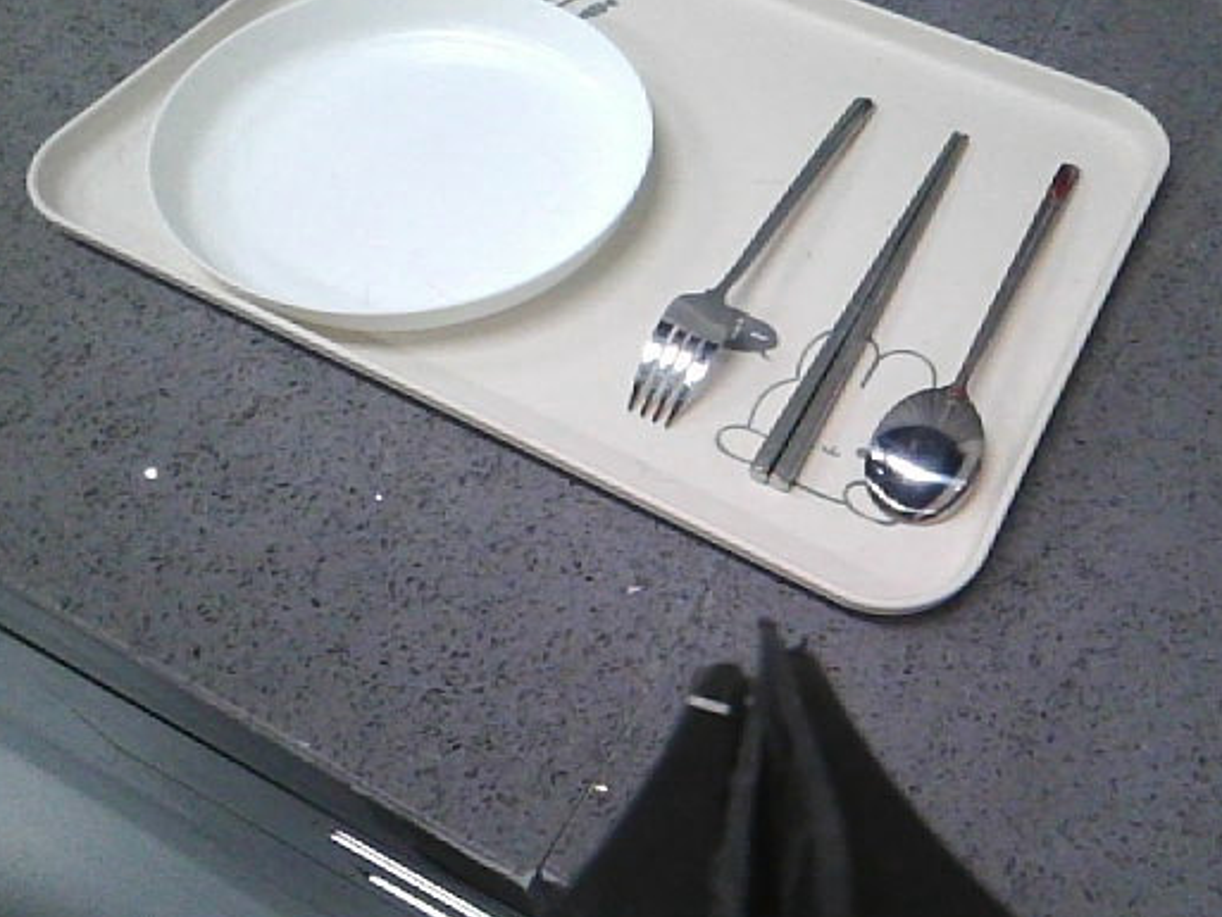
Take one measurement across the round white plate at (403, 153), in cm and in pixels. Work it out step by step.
Physical size ≈ 18.4 cm
Edge pixels: (151, 154), (649, 154)
Size in pixels = 649 − 151 = 498 px
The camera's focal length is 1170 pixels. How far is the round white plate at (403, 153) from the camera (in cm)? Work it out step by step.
Depth = focal length × physical size / size in pixels = 1170 × 18.4 / 498 = 43.2 cm
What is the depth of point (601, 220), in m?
0.425
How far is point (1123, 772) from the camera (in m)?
0.335
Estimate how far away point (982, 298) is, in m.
0.433
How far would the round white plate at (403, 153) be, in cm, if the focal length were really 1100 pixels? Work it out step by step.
Depth = focal length × physical size / size in pixels = 1100 × 18.4 / 498 = 40.6 cm
